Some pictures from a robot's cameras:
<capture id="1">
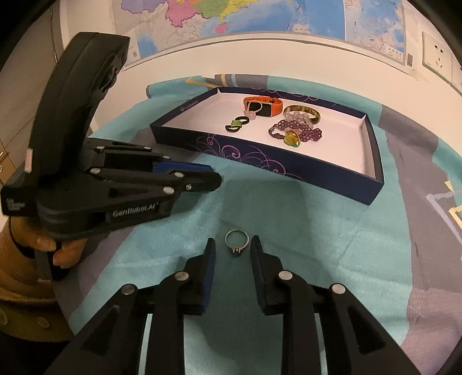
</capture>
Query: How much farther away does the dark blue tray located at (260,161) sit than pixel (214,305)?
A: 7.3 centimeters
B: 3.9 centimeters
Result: A: 7.3 centimeters
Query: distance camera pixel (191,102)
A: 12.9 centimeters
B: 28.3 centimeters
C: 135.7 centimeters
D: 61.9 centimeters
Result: B: 28.3 centimeters
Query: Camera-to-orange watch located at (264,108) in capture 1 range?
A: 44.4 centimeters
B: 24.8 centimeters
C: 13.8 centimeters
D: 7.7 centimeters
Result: B: 24.8 centimeters
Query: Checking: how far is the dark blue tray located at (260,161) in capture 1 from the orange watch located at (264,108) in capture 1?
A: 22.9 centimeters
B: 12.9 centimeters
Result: B: 12.9 centimeters
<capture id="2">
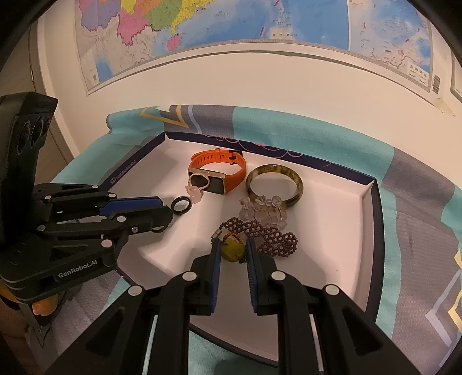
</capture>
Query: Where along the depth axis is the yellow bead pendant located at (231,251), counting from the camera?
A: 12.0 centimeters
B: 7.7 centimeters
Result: A: 12.0 centimeters
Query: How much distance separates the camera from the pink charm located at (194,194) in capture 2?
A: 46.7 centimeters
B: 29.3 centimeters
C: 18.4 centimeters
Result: C: 18.4 centimeters
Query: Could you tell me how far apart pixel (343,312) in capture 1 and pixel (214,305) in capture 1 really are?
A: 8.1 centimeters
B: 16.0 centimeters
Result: A: 8.1 centimeters
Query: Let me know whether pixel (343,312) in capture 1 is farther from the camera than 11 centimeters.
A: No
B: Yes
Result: A: No
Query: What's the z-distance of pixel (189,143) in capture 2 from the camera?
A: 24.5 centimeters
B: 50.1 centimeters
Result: A: 24.5 centimeters
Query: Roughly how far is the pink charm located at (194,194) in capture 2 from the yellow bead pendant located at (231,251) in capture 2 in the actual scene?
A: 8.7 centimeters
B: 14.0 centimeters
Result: A: 8.7 centimeters
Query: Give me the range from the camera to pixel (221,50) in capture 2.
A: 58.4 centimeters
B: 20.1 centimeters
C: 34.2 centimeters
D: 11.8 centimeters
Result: B: 20.1 centimeters
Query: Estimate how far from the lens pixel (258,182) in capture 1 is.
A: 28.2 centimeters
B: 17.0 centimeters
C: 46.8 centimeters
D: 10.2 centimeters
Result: B: 17.0 centimeters
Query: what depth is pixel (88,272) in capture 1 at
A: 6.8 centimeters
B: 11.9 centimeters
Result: B: 11.9 centimeters
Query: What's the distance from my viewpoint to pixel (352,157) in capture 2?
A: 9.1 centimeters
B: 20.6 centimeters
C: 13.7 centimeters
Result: B: 20.6 centimeters
